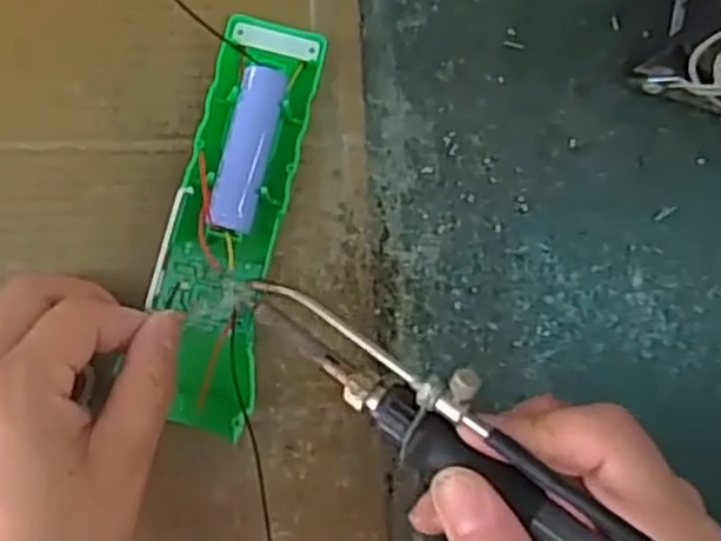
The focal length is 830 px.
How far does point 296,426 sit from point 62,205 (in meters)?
0.131

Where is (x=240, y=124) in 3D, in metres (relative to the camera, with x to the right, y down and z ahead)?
(-0.047, -0.057, 0.317)

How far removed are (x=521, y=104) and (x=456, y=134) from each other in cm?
3.1

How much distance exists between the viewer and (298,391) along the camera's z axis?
1.122 feet

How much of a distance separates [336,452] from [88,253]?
12.7 centimetres

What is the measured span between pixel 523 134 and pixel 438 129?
3.6cm

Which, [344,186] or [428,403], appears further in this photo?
[344,186]

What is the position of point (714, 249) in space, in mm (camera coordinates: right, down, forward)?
(145, -12, 374)

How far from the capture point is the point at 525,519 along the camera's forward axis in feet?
0.853

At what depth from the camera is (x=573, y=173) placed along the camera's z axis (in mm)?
366

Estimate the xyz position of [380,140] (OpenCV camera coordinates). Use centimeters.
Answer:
(0.8, -5.6, 35.4)

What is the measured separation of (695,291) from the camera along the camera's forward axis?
37.3cm

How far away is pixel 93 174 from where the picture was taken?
0.339m

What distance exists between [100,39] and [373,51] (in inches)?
4.70

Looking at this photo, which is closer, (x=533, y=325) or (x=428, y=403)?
(x=428, y=403)

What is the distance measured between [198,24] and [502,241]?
15.9 centimetres

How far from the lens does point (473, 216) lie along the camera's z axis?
36.1 cm

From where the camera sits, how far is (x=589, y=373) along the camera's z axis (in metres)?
0.367

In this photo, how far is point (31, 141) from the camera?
334 mm

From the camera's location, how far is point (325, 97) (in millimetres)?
343

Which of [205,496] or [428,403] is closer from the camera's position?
[428,403]
